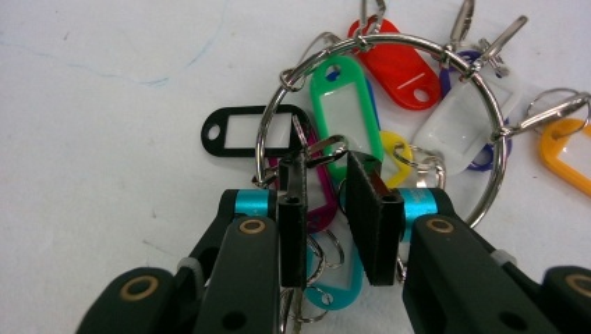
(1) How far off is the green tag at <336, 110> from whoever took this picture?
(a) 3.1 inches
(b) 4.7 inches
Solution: b
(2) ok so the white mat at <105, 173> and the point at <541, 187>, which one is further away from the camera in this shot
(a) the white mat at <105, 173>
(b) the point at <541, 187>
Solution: a
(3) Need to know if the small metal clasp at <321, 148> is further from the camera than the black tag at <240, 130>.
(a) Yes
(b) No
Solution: b
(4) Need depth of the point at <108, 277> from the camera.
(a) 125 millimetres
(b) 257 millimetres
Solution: a
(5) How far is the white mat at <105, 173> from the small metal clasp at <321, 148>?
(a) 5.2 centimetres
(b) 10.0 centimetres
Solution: b
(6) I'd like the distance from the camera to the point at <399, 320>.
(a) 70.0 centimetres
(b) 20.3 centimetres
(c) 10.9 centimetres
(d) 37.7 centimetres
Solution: c
